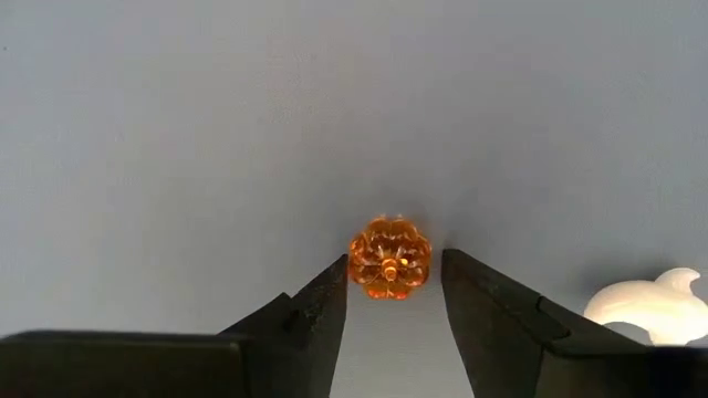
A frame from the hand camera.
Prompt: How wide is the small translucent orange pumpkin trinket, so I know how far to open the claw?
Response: About 2.1 cm

